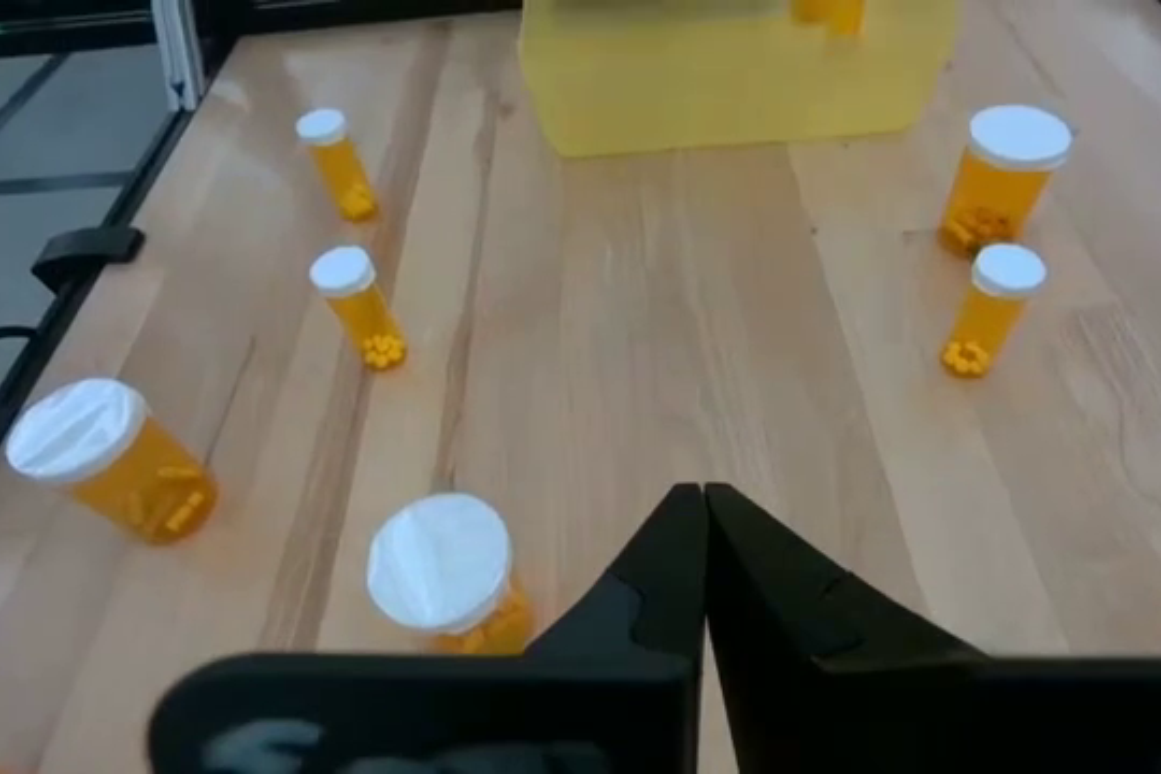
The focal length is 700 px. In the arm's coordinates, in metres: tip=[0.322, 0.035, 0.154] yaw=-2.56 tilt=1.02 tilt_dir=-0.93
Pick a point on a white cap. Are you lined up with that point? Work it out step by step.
White cap: pixel (76, 431)
Spot straight below the gripper: (708, 735)
Gap right in the picture ≈ -0.228 m
Gap up in the picture ≈ 0.092 m
Picture right, in the arm's axes = (cos(yaw), sin(yaw)) = (cos(-2.56), sin(-2.56)) = (-0.836, -0.549)
Picture up, in the arm's axes = (-sin(yaw), cos(yaw)) = (0.549, -0.836)
Move = gap right × picture right + gap up × picture up = -0.228 × (-0.836, -0.549) + 0.092 × (0.549, -0.836) = (0.241, 0.048) m
New position = tip + move = (0.322, 0.035) + (0.241, 0.048) = (0.563, 0.083) m
Length of the move = √(0.241² + 0.048²) = 0.246 m
Lined up (within 0.02 m)? 0.246 ≥ 0.02, so no
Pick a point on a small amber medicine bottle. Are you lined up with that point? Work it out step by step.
Small amber medicine bottle: pixel (319, 127)
Spot straight below the gripper: (708, 735)
Gap right in the picture ≈ -0.191 m
Gap up in the picture ≈ 0.291 m
Picture right, in the arm's axes = (cos(yaw), sin(yaw)) = (cos(-2.56), sin(-2.56)) = (-0.836, -0.549)
Picture up, in the arm's axes = (-sin(yaw), cos(yaw)) = (0.549, -0.836)
Move = gap right × picture right + gap up × picture up = -0.191 × (-0.836, -0.549) + 0.291 × (0.549, -0.836) = (0.319, -0.138) m
New position = tip + move = (0.322, 0.035) + (0.319, -0.138) = (0.641, -0.103) m
Length of the move = √(0.319² + (-0.138)²) = 0.348 m
Lined up (within 0.02 m)? 0.348 ≥ 0.02, so no
